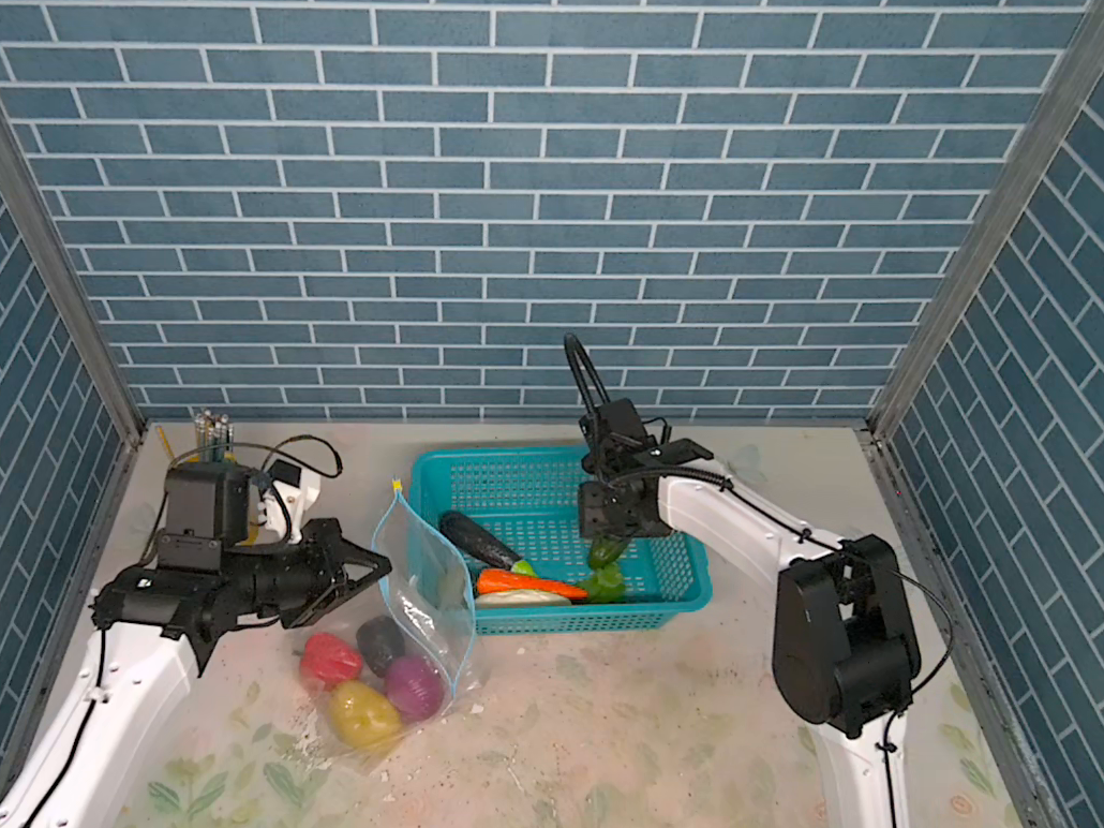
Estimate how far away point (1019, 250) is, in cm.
97.7
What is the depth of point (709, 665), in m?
0.977
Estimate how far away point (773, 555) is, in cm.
62.3
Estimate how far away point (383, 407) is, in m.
1.255
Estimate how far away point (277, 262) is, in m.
1.047
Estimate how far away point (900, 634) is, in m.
0.603
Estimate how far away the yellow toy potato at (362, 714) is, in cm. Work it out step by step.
Edges: (334, 686), (390, 741)
Real size ≈ 8.7 cm
Size in the image = √((390 - 334)² + (741 - 686)²) = 78 px
Focal length ≈ 790 px
Depth = focal length × real size / size in the image = 790 × 8.7 / 78 = 88.1 cm
